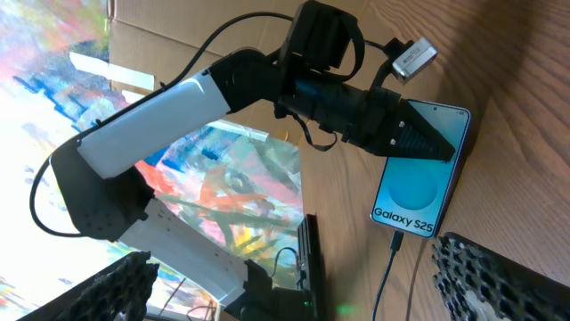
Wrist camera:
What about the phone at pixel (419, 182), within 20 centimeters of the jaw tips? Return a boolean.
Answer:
False
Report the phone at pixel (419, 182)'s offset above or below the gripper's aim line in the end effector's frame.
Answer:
Down: 8.3 centimeters
